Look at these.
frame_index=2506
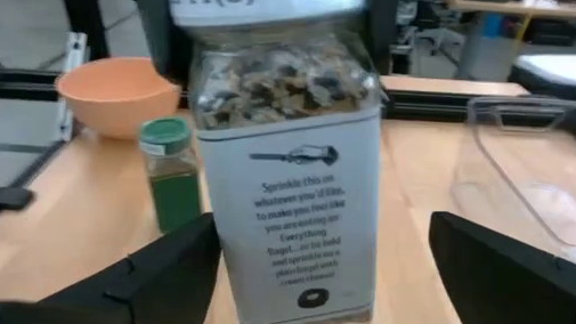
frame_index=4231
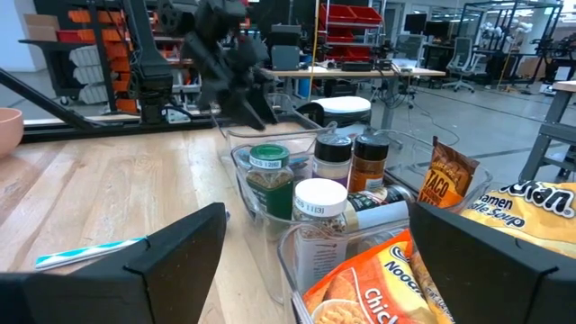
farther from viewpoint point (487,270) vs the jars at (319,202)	jars at (319,202)
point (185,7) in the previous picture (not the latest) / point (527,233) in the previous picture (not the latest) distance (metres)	0.4
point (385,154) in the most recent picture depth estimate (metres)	0.4
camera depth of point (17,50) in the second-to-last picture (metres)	2.9
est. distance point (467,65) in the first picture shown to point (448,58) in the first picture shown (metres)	0.9
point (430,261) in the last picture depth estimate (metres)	0.1
